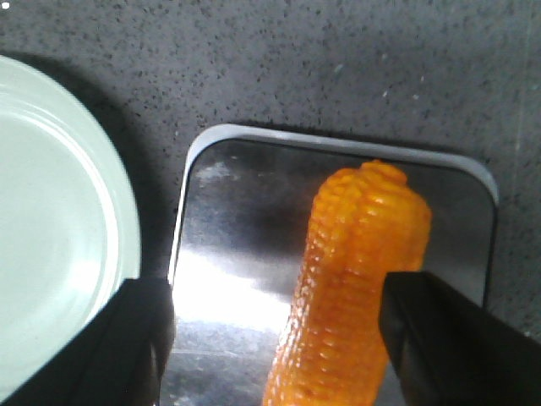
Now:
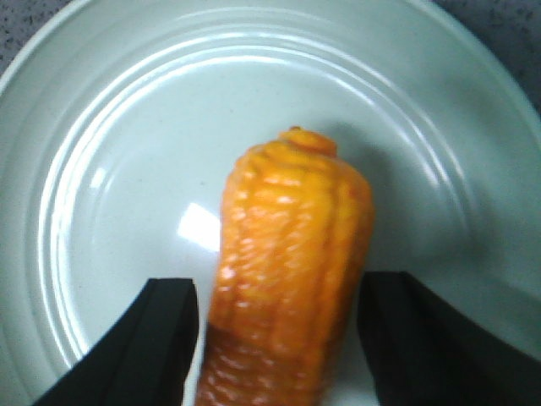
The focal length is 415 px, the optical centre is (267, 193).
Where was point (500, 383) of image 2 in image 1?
on the gripper
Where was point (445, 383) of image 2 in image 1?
on the gripper
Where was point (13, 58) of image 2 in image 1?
out of view
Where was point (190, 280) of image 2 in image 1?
on the gripper
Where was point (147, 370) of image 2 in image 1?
on the gripper
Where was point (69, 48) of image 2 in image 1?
out of view
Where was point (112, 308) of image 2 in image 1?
out of view
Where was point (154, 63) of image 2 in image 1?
out of view
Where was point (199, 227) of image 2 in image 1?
out of view
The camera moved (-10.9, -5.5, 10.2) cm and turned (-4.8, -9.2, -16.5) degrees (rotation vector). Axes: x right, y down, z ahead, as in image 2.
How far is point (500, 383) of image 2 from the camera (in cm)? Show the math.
In image 1: it moves with the camera, so can't triangulate
Depth ~ 6.3 cm
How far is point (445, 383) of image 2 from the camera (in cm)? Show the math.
In image 1: it moves with the camera, so can't triangulate
Depth ~ 7.2 cm
